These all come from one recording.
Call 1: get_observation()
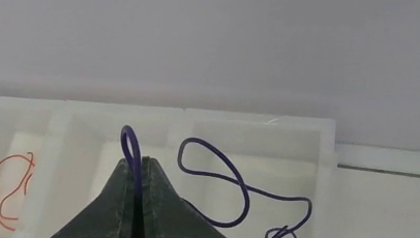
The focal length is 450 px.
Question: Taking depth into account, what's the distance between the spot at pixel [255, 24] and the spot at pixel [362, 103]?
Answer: 13 cm

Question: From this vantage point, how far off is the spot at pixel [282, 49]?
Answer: 31 cm

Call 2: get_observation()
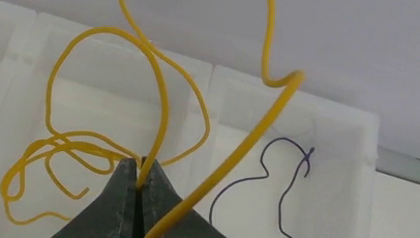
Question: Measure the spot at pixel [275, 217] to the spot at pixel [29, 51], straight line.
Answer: 22 cm

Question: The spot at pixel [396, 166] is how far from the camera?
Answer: 42 cm

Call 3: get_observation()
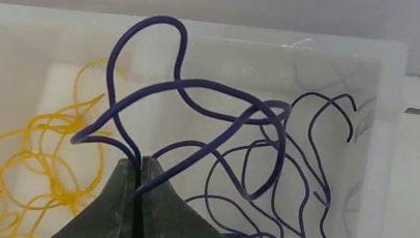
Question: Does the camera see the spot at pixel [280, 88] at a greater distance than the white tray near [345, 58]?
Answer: Yes

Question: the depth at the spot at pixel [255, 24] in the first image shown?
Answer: 29 cm

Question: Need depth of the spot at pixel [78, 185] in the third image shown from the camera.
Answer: 30 cm

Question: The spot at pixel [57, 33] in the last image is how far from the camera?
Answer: 27 cm

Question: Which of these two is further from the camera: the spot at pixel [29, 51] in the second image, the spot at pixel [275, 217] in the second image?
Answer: The spot at pixel [275, 217] in the second image

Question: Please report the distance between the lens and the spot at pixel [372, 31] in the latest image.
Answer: 25 cm

